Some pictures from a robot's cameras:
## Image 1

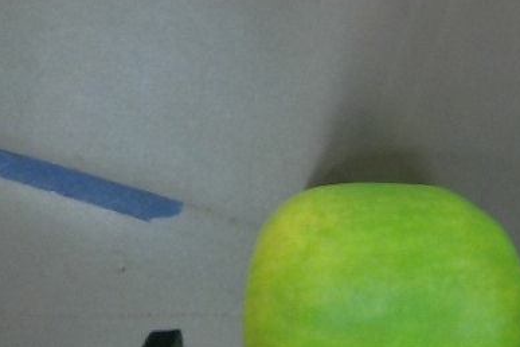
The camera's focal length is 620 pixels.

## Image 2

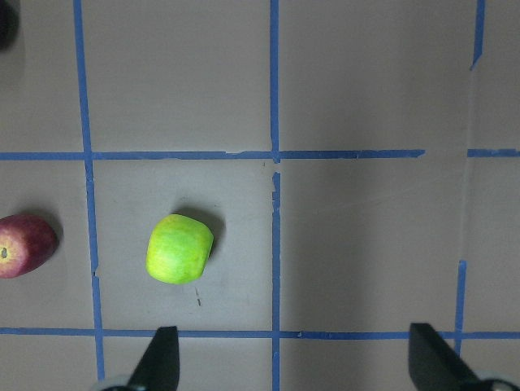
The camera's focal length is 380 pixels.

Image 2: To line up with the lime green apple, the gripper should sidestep left.
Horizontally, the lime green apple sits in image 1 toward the right.
